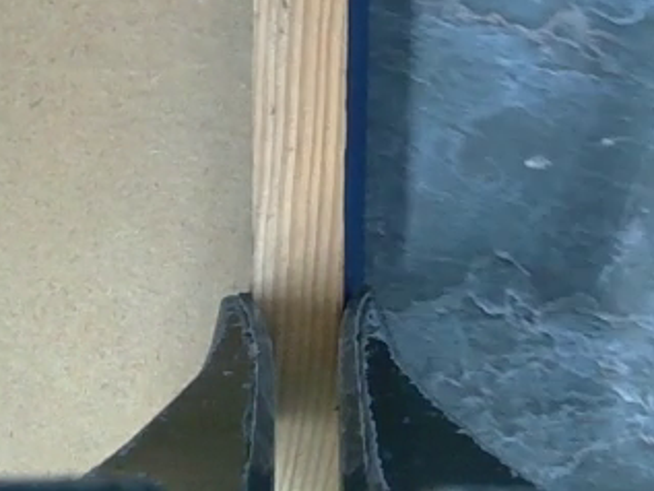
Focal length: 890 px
If I'm looking through this camera, how far away is the spot at column 485, row 199? No need to be exact.
Answer:
roughly 15 cm
What's the range from the camera to the spot at column 366, row 308? No need to be exact.
Answer:
roughly 14 cm
Let me know the depth of the spot at column 562, row 137. No need to be exact.
Answer:
roughly 15 cm
I'm trying to figure out if the spot at column 157, row 267 or the spot at column 347, row 135 is closer to the camera. Which?
Answer:
the spot at column 347, row 135
Find the depth of the spot at column 514, row 252. No need to be exact.
Answer:
roughly 15 cm
Checking: how far is the spot at column 81, row 399 from my camera right now? No need to be exact.
Answer:
roughly 17 cm
How far apart are the spot at column 366, row 308 and the spot at column 562, row 137 in real space, point to point? No need to be exact.
Answer:
roughly 4 cm
Estimate, in the real 3D scene, the distance from the spot at column 347, row 135 to the spot at column 157, row 267. No need to be exact.
Answer:
roughly 5 cm
